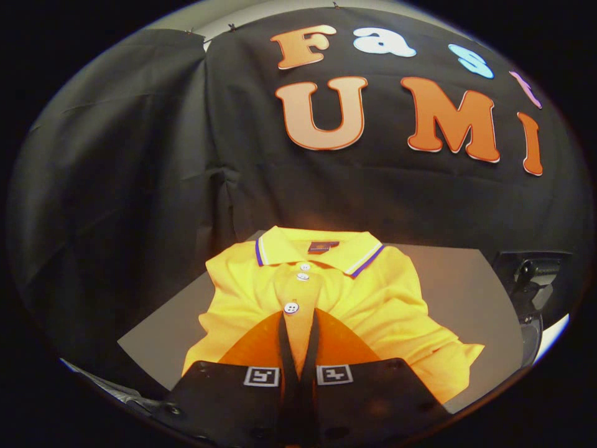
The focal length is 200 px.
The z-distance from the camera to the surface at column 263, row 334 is 4.1 inches.
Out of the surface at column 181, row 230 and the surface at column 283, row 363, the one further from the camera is the surface at column 181, row 230.
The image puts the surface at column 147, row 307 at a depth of 21.1 inches.
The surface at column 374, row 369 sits 2.3 inches from the camera.
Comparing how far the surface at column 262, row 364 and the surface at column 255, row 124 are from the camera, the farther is the surface at column 255, row 124.
